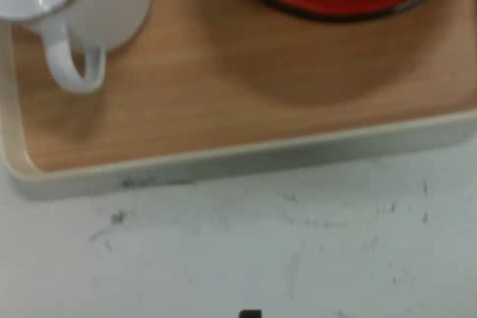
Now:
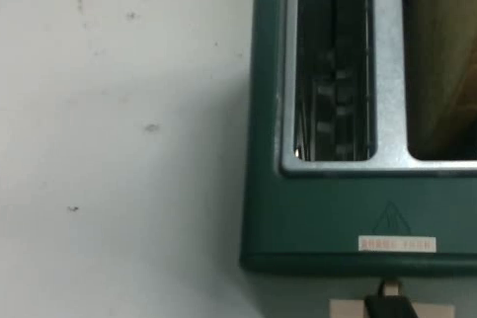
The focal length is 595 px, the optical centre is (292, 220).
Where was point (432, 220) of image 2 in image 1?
out of view
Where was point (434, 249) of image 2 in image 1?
out of view
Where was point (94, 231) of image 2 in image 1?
out of view
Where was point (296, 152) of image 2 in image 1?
out of view
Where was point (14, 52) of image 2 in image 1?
out of view
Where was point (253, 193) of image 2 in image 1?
out of view
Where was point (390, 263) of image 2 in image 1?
out of view
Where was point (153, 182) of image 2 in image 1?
out of view
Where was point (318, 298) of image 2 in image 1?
out of view
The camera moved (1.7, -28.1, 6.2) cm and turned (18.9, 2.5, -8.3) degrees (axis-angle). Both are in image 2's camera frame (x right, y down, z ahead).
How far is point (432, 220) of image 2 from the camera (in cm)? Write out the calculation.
Match in image 1: out of view, so can't triangulate
Depth ≈ 23.9 cm
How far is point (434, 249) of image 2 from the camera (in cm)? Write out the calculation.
Match in image 1: out of view, so can't triangulate
Depth ≈ 23.6 cm
